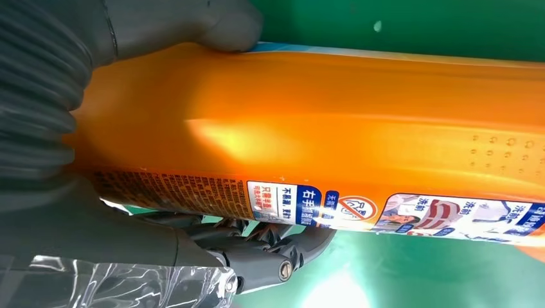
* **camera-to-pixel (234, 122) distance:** 10.0 cm
